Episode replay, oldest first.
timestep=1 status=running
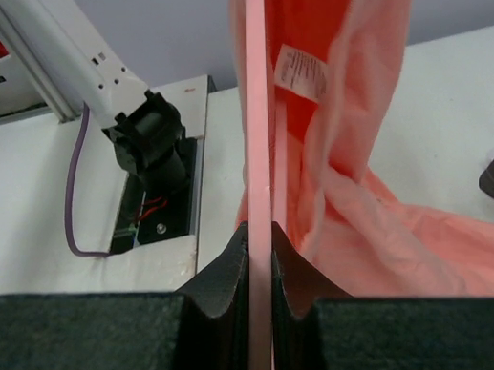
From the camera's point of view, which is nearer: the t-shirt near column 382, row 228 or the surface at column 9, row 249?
That's the t-shirt near column 382, row 228.
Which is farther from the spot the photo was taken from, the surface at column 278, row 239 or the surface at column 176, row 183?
Probably the surface at column 176, row 183.
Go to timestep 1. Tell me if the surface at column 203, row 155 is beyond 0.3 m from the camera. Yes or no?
Yes.
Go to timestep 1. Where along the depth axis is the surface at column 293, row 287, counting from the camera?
It's about 0.085 m away.
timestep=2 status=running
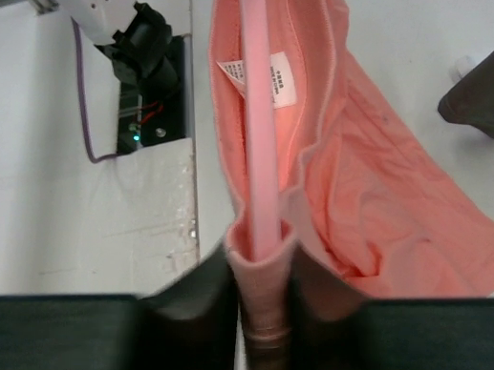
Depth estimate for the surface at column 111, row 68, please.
0.651 m or so.
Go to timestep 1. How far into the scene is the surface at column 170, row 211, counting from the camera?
Roughly 0.525 m from the viewpoint.
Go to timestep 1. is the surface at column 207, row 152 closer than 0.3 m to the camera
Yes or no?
No.
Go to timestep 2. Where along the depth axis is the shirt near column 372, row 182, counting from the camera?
0.441 m or so.
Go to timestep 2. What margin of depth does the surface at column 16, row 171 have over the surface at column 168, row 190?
Roughly 0.086 m.
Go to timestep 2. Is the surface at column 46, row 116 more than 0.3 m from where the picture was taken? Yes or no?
Yes.
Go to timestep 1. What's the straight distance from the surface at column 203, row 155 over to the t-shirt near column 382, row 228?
0.332 m or so.
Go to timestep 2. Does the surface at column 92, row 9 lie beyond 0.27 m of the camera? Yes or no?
Yes.
